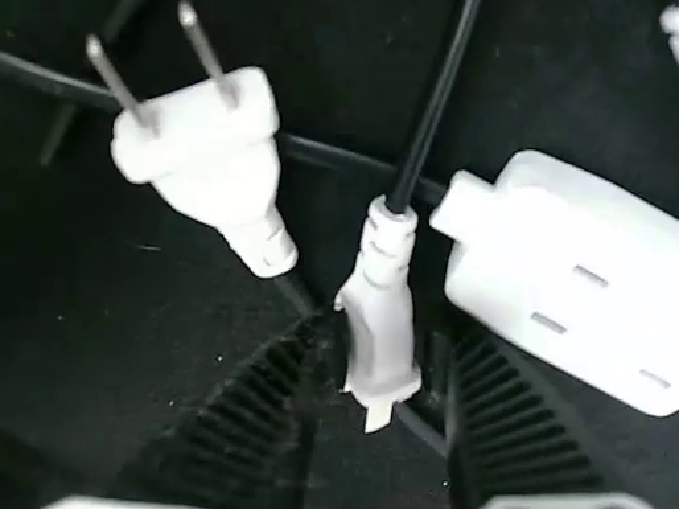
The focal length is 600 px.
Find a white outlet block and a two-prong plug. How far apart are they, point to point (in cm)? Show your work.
White outlet block: pixel (612, 295), depth ≈ 10.0 cm
Two-prong plug: pixel (202, 151), depth ≈ 9.7 cm
Offset in the image plane ≈ 7.1 cm
Depth offset = 10.0 − 9.7 = 0.3 cm
Total distance = √(offset in the image plane² + depth offset²) = √(7.1² + 0.3²) = 7.1 cm
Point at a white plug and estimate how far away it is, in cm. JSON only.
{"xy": [378, 313], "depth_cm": 11.5}
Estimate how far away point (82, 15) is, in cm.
9.6
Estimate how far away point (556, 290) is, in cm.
10.2
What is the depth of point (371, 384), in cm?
12.5
